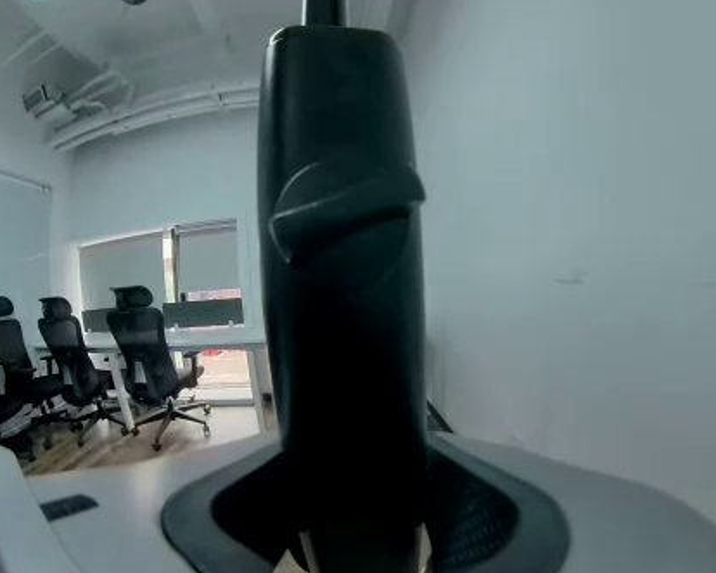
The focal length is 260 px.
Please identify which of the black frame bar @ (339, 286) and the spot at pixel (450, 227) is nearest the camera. black frame bar @ (339, 286)
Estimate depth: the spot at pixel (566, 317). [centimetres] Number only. 69.4
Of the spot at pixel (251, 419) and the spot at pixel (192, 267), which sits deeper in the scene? spot at pixel (192, 267)
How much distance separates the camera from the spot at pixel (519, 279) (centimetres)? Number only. 92.4
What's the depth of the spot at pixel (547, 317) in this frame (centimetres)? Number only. 77.9
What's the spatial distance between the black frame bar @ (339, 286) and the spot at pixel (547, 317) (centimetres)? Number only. 97.1
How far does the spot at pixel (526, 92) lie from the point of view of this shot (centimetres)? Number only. 76.0
